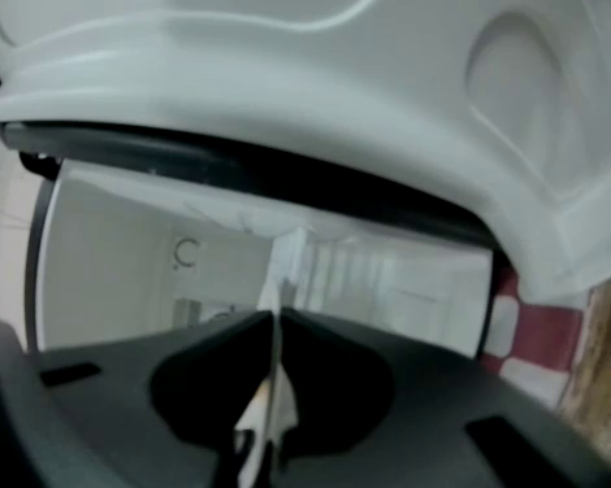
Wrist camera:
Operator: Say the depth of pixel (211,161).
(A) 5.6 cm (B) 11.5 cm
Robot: A
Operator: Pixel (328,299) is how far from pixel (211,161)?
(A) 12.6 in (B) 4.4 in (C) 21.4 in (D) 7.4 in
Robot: A
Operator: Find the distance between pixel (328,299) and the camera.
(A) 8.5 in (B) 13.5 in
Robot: B
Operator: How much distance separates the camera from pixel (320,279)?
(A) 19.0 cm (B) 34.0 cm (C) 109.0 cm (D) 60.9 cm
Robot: B
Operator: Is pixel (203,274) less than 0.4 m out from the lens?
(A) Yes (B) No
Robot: A
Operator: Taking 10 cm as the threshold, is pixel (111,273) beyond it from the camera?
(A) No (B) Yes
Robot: B
